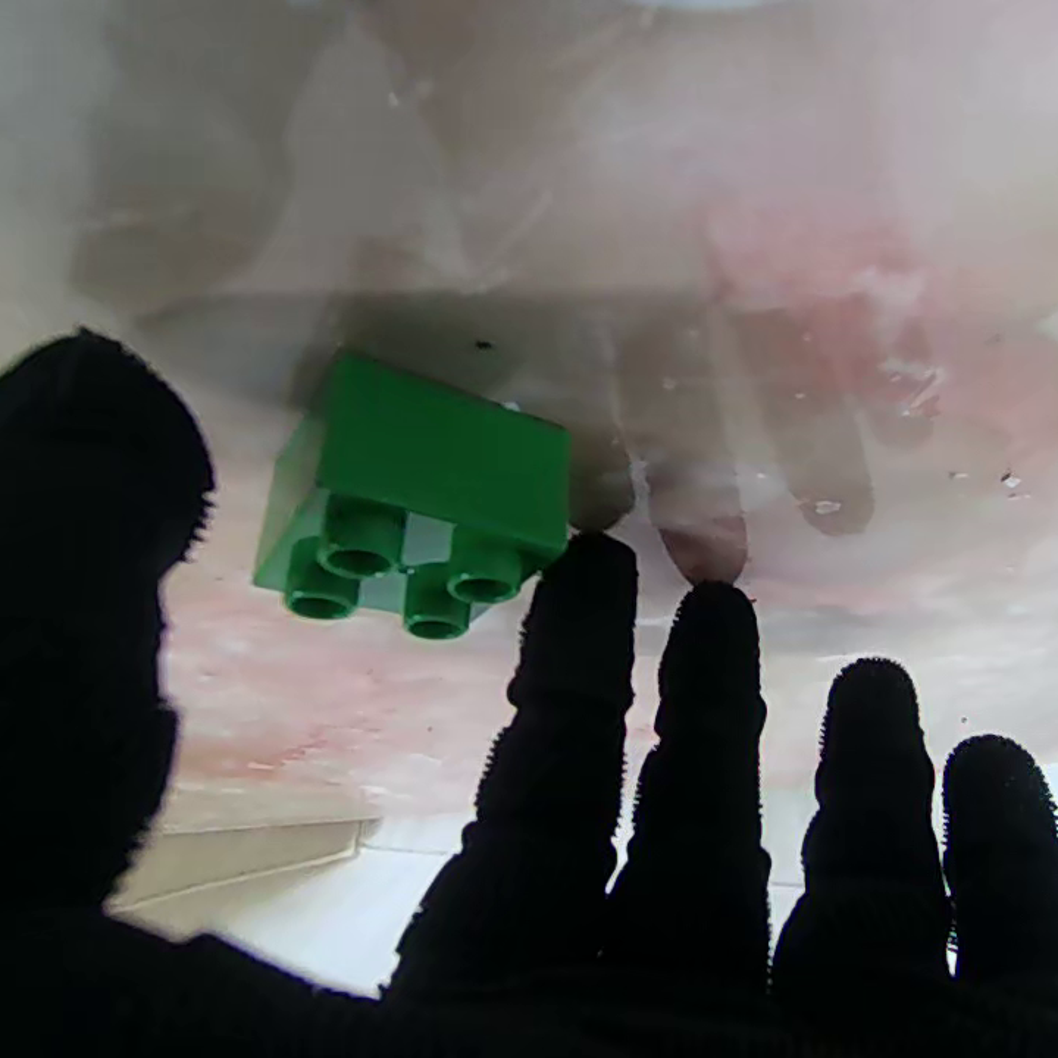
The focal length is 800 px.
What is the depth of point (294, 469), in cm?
10.4
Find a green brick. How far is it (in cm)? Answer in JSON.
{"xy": [415, 523], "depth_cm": 9.9}
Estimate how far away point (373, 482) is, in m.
0.094
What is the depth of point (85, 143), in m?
0.074
